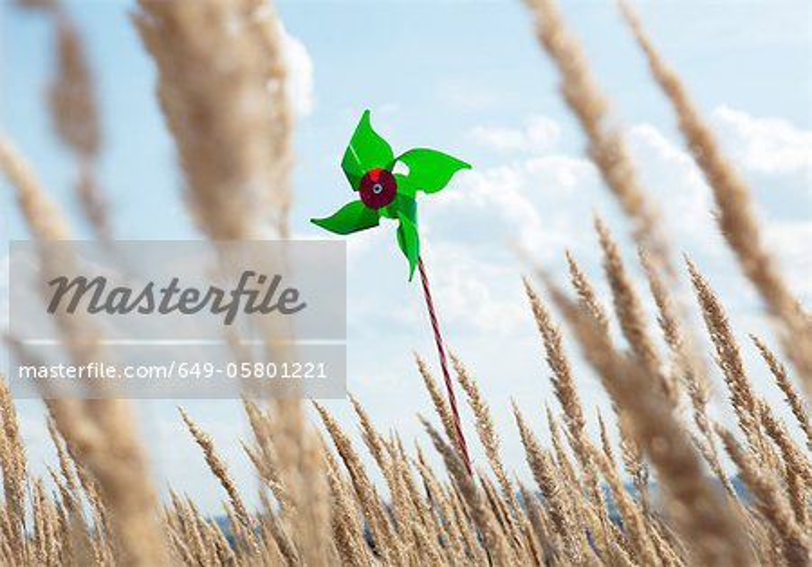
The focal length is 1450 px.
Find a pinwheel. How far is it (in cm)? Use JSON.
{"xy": [401, 208], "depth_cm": 164.4}
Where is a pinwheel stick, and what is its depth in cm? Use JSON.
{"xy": [444, 365], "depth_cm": 144.2}
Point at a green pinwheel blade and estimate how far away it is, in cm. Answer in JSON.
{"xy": [365, 152], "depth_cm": 168.7}
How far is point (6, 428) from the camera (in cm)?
123.0
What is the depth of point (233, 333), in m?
0.709
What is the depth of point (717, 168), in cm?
75.3
